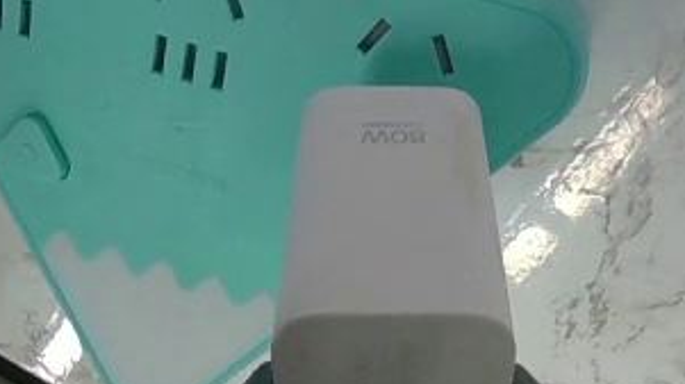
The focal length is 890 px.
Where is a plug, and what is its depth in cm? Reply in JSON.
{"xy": [392, 278], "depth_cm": 11.8}
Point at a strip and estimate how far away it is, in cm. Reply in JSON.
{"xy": [230, 73], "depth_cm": 17.4}
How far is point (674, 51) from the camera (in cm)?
18.9
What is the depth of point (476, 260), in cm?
12.0
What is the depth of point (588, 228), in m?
0.217
